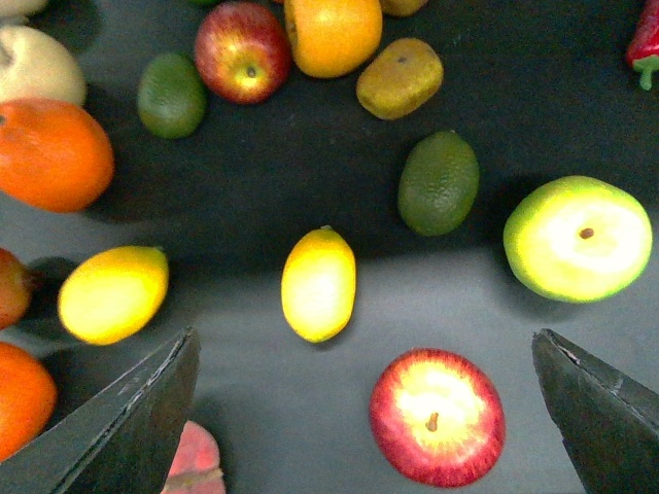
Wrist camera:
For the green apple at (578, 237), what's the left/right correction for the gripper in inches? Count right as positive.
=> +5.4
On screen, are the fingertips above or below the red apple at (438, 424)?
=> above
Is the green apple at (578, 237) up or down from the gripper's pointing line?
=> down
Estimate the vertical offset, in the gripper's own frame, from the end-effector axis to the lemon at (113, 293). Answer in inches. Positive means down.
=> +4.1
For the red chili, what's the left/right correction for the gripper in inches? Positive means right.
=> +8.8
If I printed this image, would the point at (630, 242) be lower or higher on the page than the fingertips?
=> higher
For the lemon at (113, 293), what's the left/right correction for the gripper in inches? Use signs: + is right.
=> -6.5
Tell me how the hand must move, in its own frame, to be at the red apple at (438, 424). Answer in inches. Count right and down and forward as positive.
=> +2.0, +4.9, +2.8
